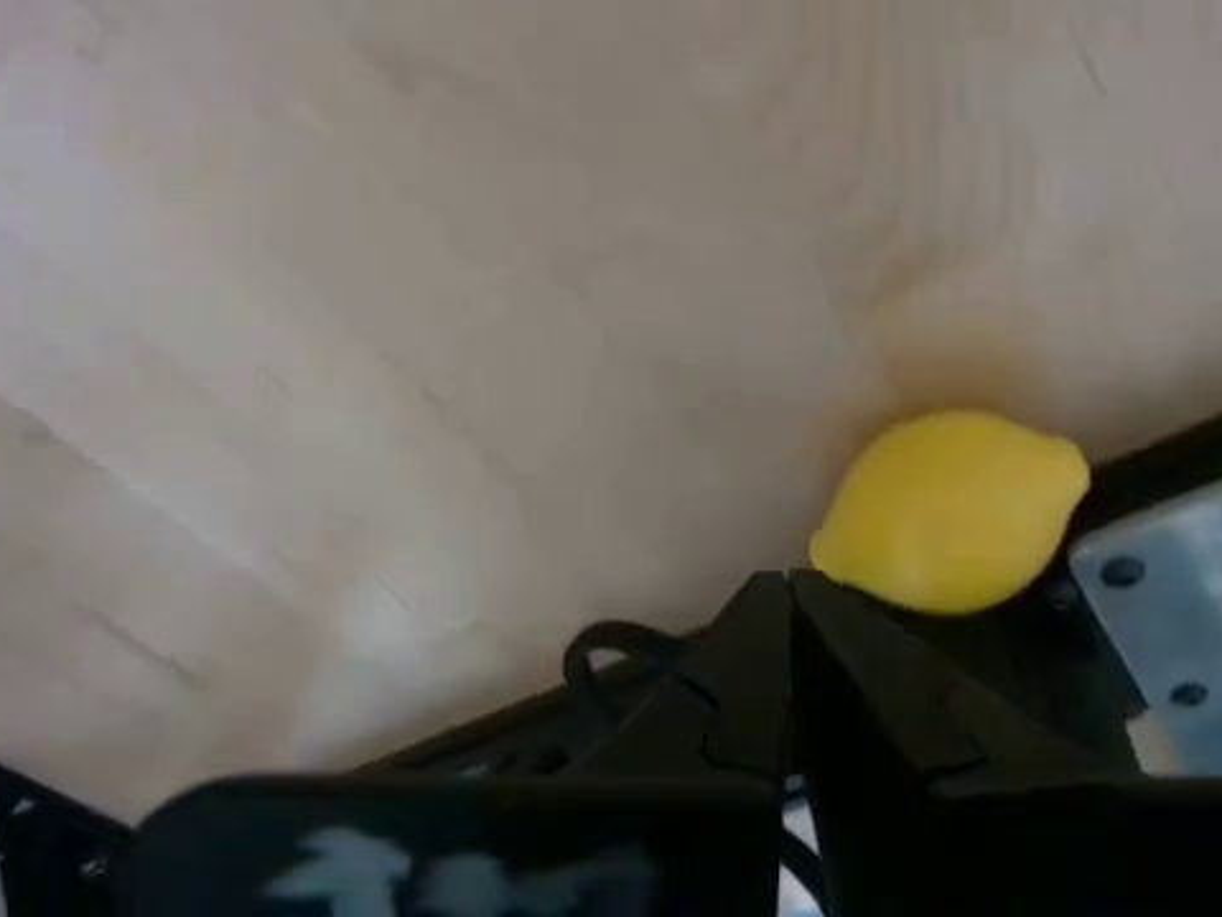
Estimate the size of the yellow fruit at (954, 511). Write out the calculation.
Physical span ≈ 4.8 cm
Edge pixels: (849, 470), (1053, 550)
Span in pixels = √((1053 - 849)² + (550 - 470)²) = 219 px
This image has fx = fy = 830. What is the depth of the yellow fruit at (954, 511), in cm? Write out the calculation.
Depth = focal length · physical span / span in pixels = 830 · 4.8 / 219 = 18.2 cm
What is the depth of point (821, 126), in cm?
15.6
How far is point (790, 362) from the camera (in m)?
0.190
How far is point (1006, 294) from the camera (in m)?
0.176
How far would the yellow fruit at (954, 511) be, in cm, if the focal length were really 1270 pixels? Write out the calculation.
Depth = focal length · physical span / span in pixels = 1270 · 4.8 / 219 = 27.8 cm
